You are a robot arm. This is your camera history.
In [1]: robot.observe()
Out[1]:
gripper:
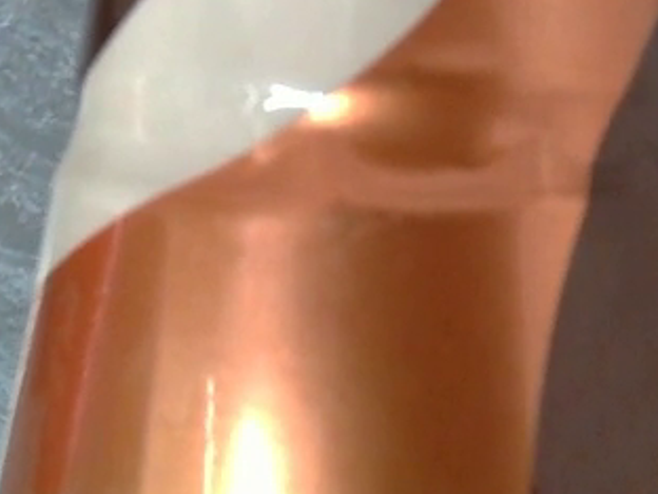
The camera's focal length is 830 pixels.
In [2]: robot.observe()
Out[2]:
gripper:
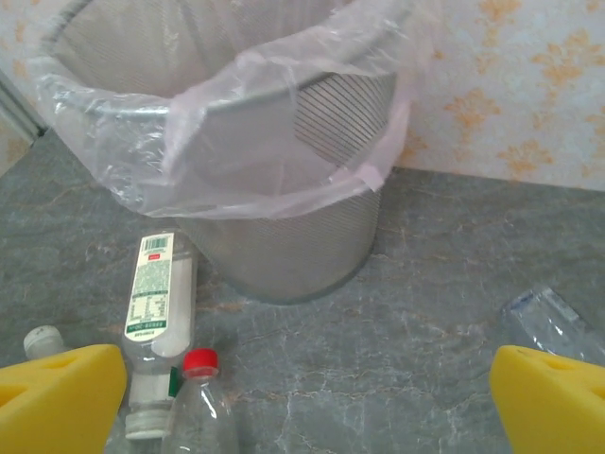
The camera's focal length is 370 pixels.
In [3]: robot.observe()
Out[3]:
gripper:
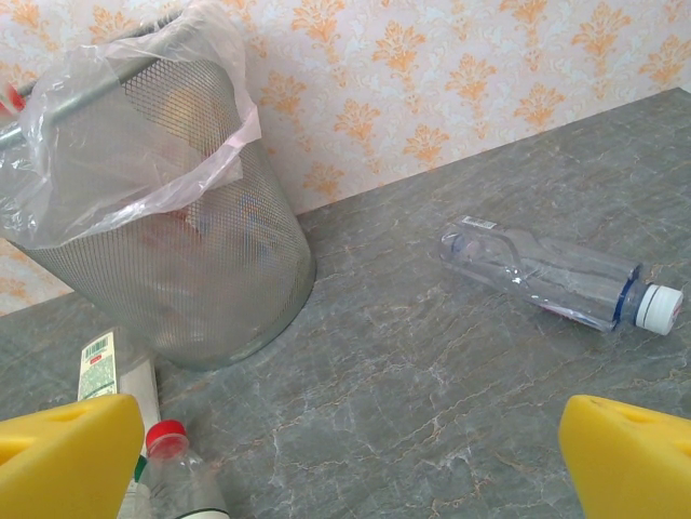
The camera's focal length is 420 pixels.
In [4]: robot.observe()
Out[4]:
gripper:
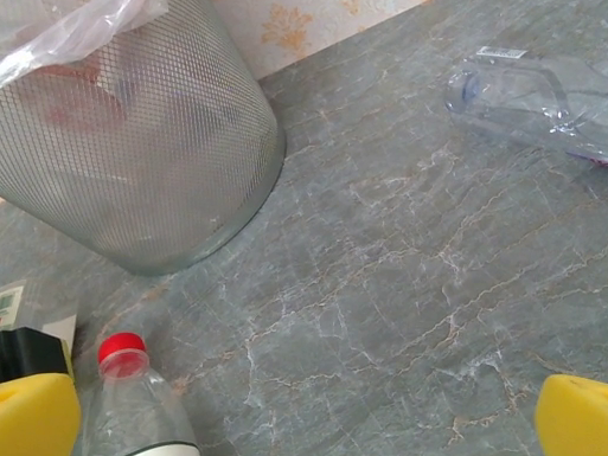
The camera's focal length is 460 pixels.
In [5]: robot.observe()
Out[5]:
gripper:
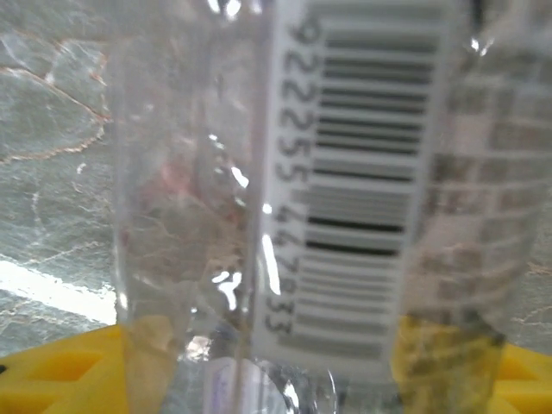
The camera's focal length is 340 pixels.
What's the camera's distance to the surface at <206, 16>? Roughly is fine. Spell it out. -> Three inches.
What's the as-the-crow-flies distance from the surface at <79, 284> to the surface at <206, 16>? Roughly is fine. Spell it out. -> Three inches.
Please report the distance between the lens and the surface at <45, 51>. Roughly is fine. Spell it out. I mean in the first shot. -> Five inches.
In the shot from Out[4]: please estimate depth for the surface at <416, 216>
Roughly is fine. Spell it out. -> Thirteen inches.
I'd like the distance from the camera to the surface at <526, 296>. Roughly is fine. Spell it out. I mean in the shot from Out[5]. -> Four inches.
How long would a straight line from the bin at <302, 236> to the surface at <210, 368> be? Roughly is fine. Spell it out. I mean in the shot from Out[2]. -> Six inches.
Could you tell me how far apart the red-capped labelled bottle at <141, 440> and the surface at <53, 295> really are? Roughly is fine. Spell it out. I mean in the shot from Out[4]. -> Eleven inches.
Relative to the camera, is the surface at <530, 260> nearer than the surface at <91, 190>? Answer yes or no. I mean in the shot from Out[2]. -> Yes.
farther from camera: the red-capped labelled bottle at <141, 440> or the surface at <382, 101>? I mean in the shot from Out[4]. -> The surface at <382, 101>.
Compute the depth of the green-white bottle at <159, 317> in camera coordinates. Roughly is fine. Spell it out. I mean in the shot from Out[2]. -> Fourteen inches.
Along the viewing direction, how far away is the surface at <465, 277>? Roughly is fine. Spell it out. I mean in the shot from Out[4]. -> Eleven inches.
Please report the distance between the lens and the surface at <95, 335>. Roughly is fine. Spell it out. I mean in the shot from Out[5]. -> Three inches.
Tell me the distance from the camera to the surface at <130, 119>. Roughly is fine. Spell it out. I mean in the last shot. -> Three inches.
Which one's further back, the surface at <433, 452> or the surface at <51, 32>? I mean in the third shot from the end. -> The surface at <51, 32>.
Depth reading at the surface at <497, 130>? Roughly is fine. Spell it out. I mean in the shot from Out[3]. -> Twenty-one inches.
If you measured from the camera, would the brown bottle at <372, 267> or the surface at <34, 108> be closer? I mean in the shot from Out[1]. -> The brown bottle at <372, 267>.
